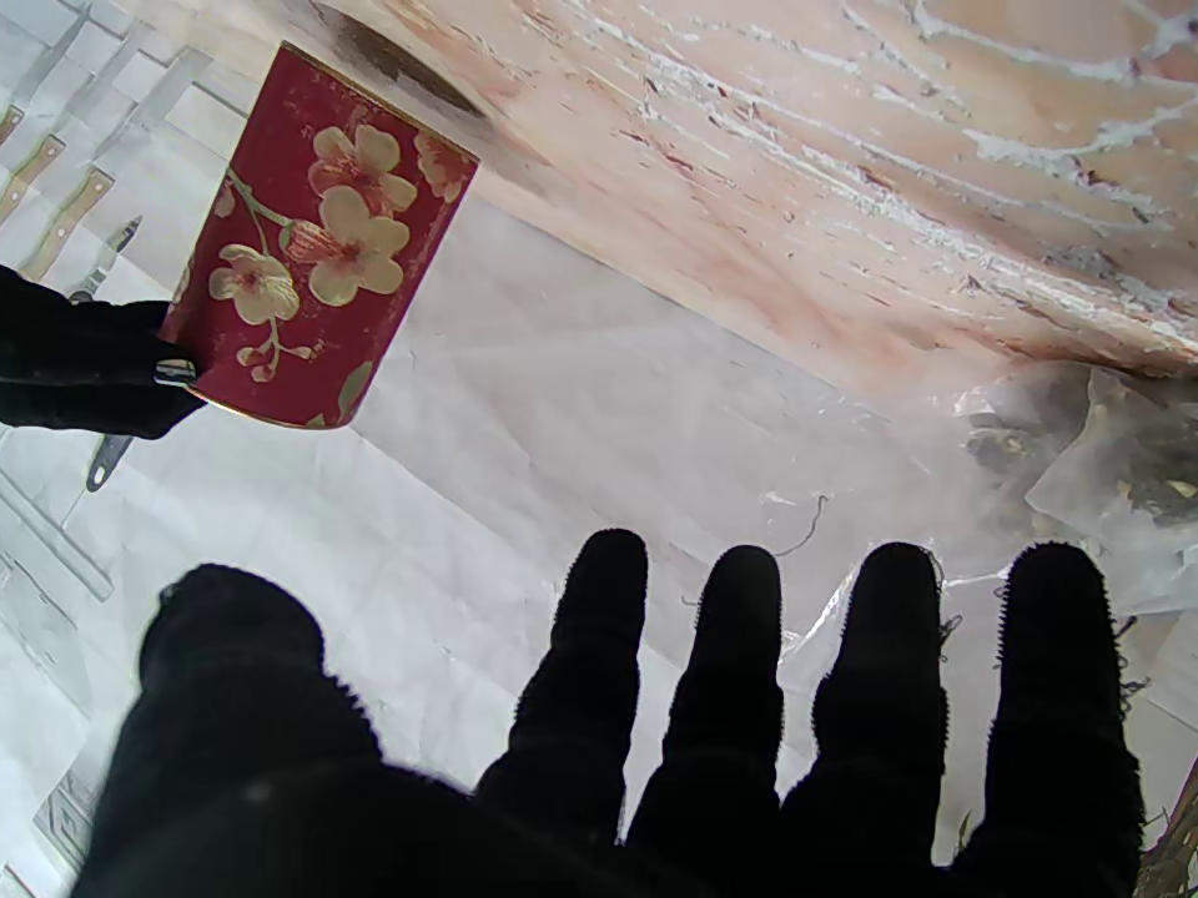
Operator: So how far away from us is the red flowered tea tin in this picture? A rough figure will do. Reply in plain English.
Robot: Close to 13 in.
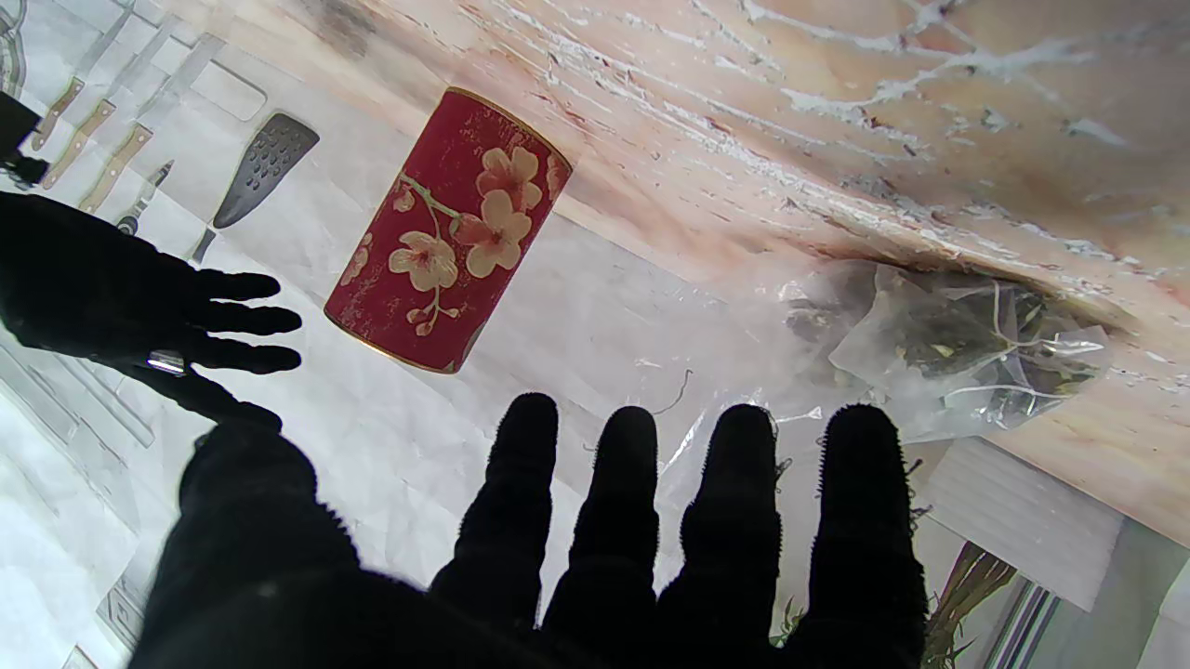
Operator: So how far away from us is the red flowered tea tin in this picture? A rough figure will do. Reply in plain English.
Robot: Close to 12 in.
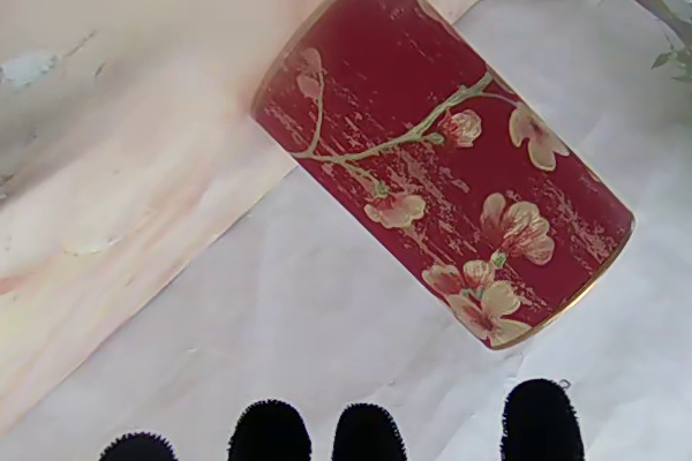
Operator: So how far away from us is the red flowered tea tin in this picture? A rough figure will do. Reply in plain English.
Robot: Close to 11 in.
